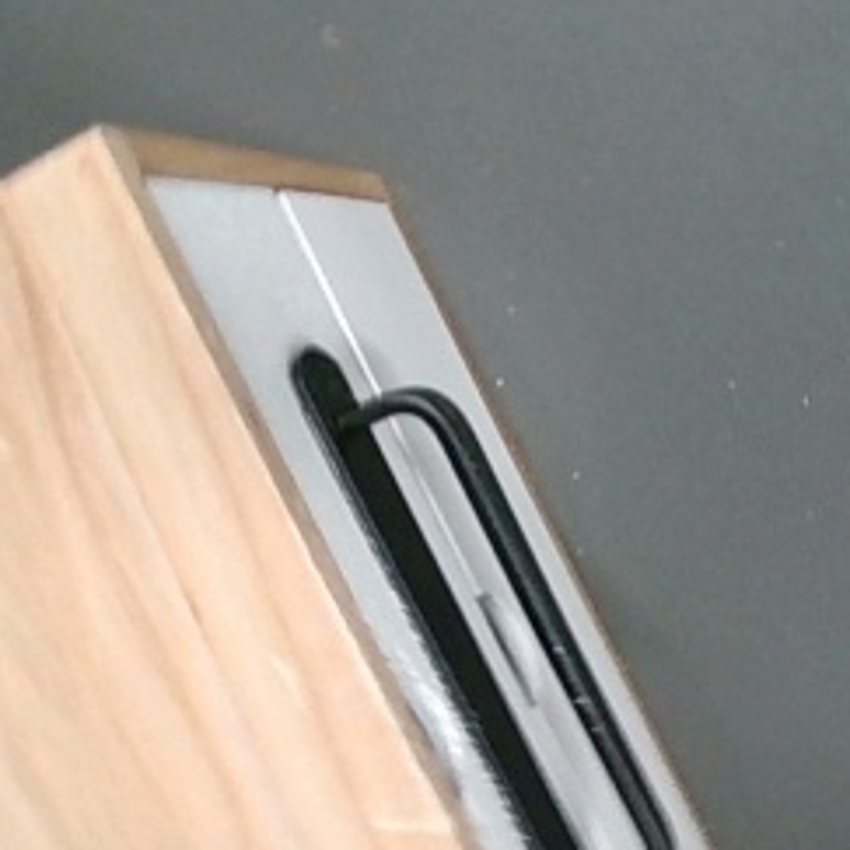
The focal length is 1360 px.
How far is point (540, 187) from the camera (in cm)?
52.2
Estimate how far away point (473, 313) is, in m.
0.534
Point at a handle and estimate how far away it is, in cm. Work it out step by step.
Position in the image: (344, 418)
Edge pixels: (449, 679), (564, 620)
Size in pixels = sqrt((564 - 449)^2 + (679 - 620)^2) = 129 px
True size ≈ 3.6 cm
Depth = focal length * true size / size in pixels = 1360 * 3.6 / 129 = 38.0 cm
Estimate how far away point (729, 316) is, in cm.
51.8
